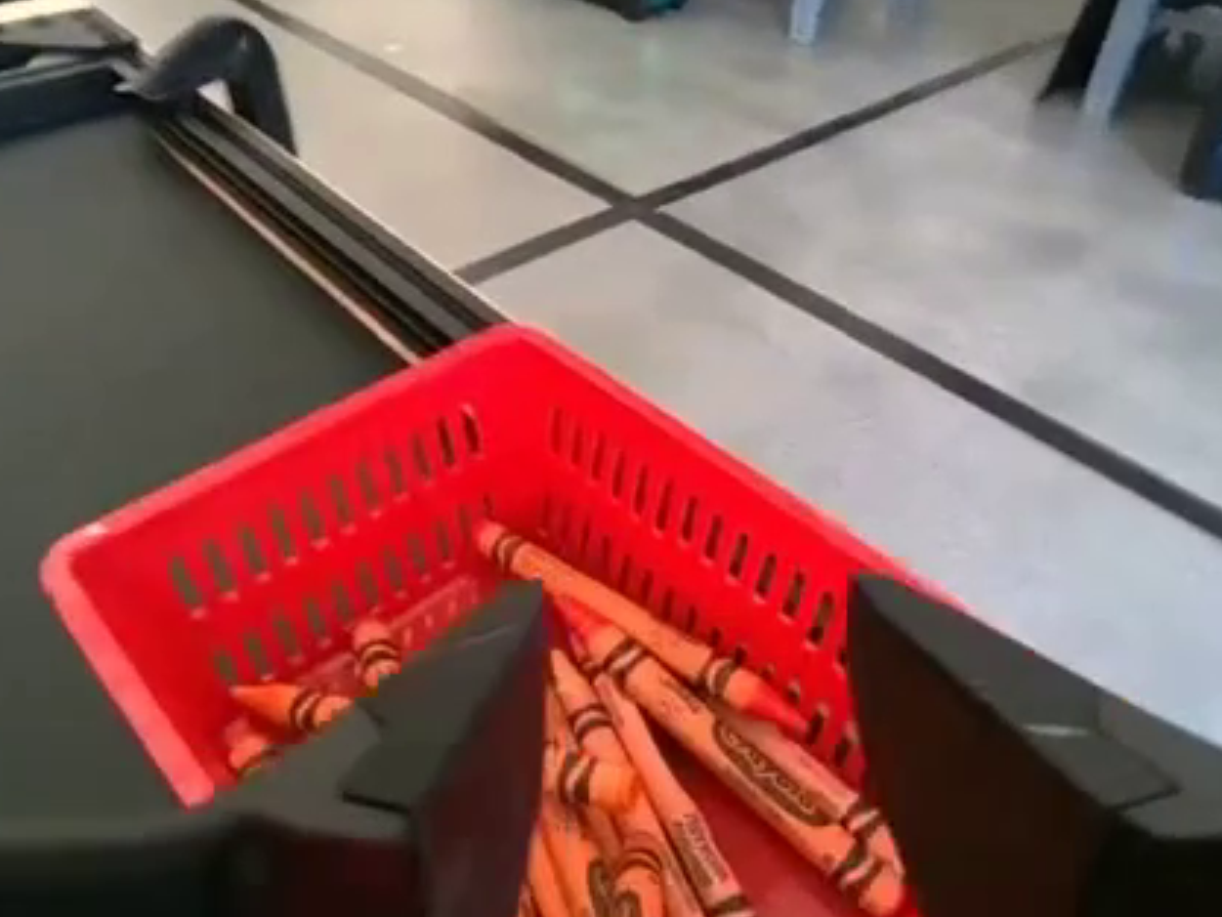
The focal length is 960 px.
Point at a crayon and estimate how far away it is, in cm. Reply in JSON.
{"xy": [713, 675], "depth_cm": 20.1}
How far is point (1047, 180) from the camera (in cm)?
228.1
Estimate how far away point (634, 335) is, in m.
1.733
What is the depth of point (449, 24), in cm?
286.7
